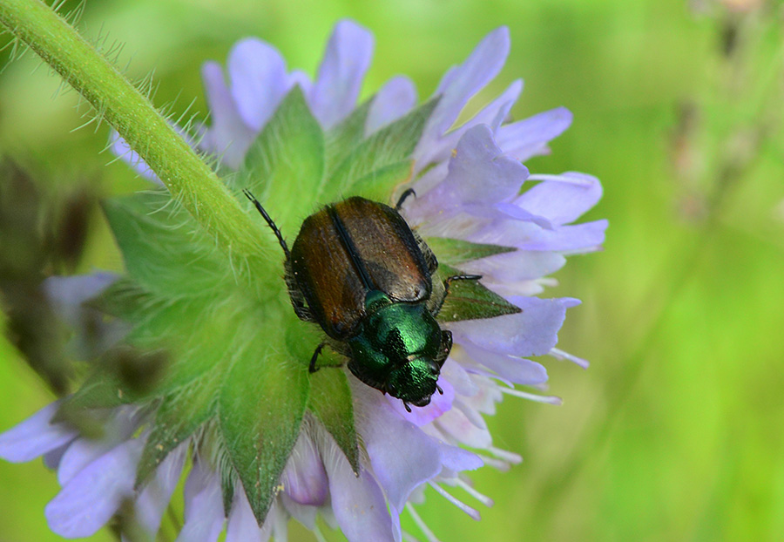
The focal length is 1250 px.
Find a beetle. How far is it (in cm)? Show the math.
Position in the image: (370, 294)
Edges: (248, 191), (433, 393)
Size in the image = sqrt((433 - 248)^2 + (393 - 191)^2) = 274 px
Physical size ≈ 1.1 cm
Distance = focal length * physical size / size in the image = 1250 * 1.1 / 274 = 5.0 cm
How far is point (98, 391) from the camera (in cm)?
5.2
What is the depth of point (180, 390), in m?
0.05
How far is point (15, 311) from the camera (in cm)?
4.4
